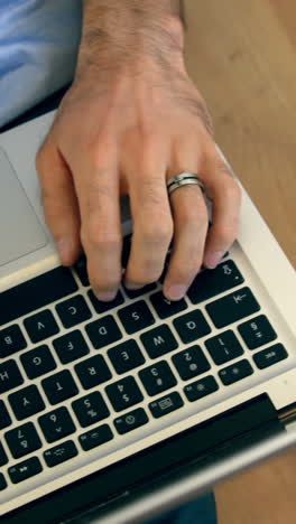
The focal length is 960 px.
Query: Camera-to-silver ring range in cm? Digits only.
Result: 56.9
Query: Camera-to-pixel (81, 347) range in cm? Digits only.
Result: 57.4
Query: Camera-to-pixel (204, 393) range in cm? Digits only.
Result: 56.1
